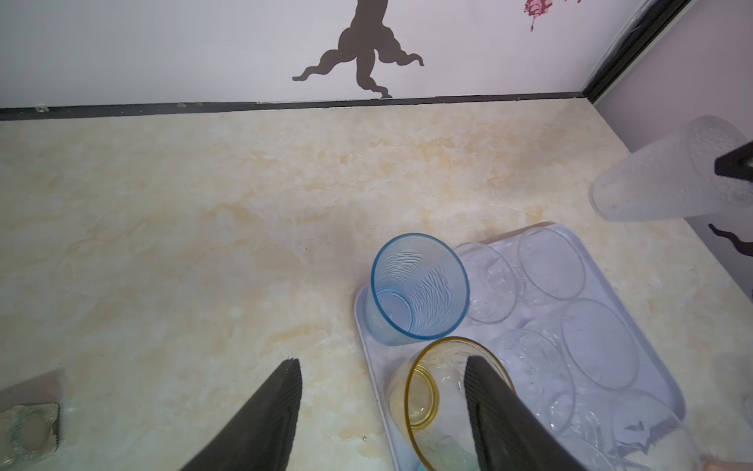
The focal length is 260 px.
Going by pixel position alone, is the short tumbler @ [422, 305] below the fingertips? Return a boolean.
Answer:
False
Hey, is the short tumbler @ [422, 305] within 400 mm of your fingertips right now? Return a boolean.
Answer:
True
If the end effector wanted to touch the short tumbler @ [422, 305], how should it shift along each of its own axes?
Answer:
51 mm to the right; 129 mm down; 174 mm forward
